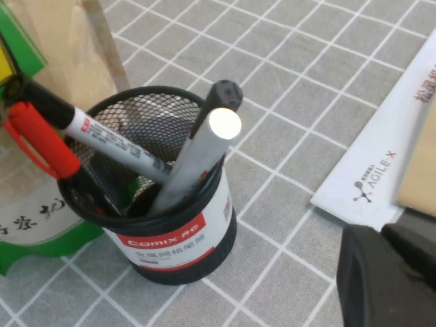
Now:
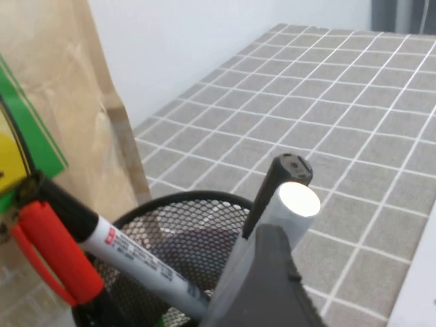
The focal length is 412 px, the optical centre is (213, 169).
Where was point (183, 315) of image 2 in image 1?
[150, 180]
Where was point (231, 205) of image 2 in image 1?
[191, 102]
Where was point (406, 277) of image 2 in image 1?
[340, 161]
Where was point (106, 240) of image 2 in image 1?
[82, 129]
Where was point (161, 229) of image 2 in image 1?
[132, 115]
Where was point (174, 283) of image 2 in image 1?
[141, 159]
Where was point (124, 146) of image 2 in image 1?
[100, 35]
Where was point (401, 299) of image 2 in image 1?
[330, 178]
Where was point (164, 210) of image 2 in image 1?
[134, 100]
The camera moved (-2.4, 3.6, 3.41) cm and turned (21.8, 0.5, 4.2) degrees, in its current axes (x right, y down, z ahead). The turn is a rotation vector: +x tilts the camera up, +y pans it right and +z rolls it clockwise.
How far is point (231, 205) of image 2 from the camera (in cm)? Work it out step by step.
Match in image 1: (191, 102)
Lens distortion: small
Without the rotation = (191, 102) rotated by (-21.8, -0.5, -4.2) degrees = (188, 263)
Disparity in y = 263 − 205 = 58 px
Pixels from centre = 263 − 169 = 94 px
Depth = (focal length × move down − pixels from centre × move ahead) ÷ disparity = (412 × 3.6 − 94 × 3.41) ÷ 58 = (1483.2 − 320.54) ÷ 58 = 1162.66 ÷ 58 = 20.0 cm
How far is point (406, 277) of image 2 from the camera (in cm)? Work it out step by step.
Match in image 1: (340, 161)
Lens distortion: small
Without the rotation = (340, 161) rotated by (-21.8, -0.5, -4.2) degrees = (349, 314)
Disparity in x = 349 − 406 = -57 px
Pixels from centre = 349 − 213 = 136 px
Depth = (focal length × move right − pixels from centre × move ahead) ÷ disparity = (412 × (-2.4) − 136 × 3.41) ÷ (-57) = (-988.8 − 463.76) ÷ (-57) = -1452.56 ÷ (-57) = 25.5 cm
